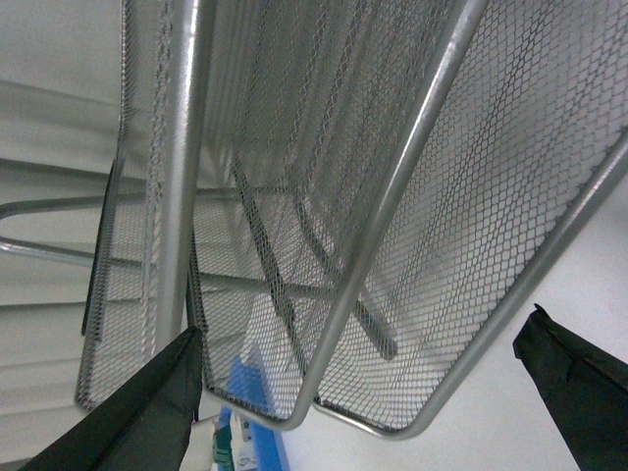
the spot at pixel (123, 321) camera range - 22.1 cm
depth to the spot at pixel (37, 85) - 37.6 cm
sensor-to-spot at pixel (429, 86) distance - 10.1 cm
